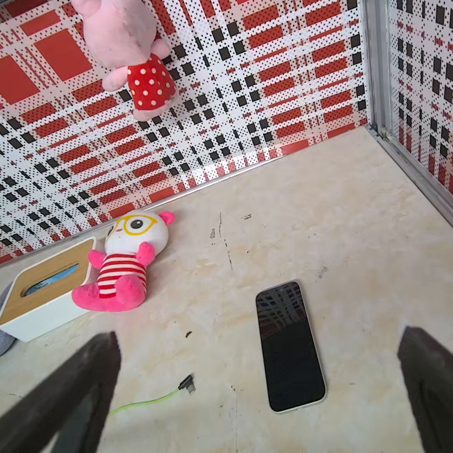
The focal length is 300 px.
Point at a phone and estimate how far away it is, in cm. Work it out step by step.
Pixel: (292, 360)
Edge pixels: (262, 353), (313, 340)
Size in the image = √((313 − 262)² + (353 − 340)²) = 53 px
Actual size ≈ 6.9 cm
Depth = focal length × actual size ÷ size in the image = 300 × 6.9 ÷ 53 = 39.1 cm
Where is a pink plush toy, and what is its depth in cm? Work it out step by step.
Pixel: (118, 28)
Edge pixels: (100, 61), (156, 31)
Size in the image = √((156 − 100)² + (61 − 31)²) = 64 px
Actual size ≈ 10.3 cm
Depth = focal length × actual size ÷ size in the image = 300 × 10.3 ÷ 64 = 48.3 cm
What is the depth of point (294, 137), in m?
0.720
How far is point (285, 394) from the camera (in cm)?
35.2
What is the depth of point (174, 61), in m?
0.582
